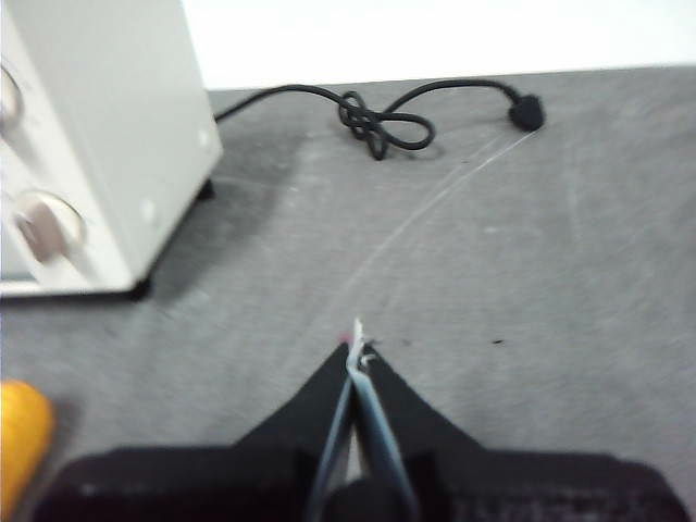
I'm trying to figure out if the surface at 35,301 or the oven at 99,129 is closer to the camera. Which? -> The oven at 99,129 is closest.
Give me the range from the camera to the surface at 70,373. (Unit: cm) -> Roughly 29.5 cm.
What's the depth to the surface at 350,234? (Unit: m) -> That's 0.393 m.
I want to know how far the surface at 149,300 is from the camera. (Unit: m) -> 0.344 m.
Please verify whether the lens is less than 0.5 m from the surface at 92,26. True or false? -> True
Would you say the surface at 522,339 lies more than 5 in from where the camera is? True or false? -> True
